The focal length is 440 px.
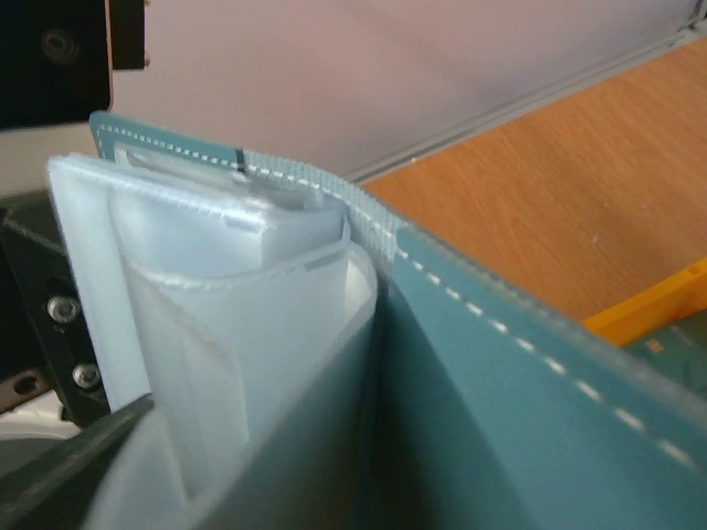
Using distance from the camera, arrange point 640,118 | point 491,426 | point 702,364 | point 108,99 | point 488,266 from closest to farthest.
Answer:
point 491,426 < point 108,99 < point 702,364 < point 488,266 < point 640,118

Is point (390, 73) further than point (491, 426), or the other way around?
point (390, 73)

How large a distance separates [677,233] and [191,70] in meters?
0.53

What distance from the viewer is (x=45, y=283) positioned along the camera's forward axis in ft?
0.34

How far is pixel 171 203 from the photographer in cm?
7.5

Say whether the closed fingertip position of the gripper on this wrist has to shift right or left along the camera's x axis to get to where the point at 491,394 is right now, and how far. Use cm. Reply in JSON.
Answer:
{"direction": "right", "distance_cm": 1.8}

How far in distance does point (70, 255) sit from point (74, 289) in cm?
2.2

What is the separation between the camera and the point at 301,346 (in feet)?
0.23

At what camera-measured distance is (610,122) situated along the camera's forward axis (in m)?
0.50

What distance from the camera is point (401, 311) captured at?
6.8 cm

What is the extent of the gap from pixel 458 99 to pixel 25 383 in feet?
1.95

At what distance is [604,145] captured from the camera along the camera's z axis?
486mm

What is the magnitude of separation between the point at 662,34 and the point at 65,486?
0.80 m

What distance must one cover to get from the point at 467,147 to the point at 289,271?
0.52 m

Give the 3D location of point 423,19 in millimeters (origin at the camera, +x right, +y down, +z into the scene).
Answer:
(85, -282, 501)

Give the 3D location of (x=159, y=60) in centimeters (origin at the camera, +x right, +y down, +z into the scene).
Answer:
(-20.5, -21.6, 46.2)

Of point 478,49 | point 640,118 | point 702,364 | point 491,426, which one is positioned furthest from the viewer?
point 478,49

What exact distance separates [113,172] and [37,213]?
0.136 feet

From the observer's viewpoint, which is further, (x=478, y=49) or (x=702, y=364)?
(x=478, y=49)

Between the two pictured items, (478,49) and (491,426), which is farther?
(478,49)

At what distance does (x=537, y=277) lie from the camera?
423mm

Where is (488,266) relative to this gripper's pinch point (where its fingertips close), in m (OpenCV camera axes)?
(0.141, -0.029, 0.350)

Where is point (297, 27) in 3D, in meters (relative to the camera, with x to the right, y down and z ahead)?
(-0.058, -0.257, 0.472)

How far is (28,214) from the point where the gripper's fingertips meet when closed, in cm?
8.9

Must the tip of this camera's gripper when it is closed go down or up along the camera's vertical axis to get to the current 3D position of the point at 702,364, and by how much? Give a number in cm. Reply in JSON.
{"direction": "down", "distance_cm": 4.4}

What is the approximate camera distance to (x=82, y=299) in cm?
9.6

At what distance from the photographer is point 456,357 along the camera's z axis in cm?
6.0
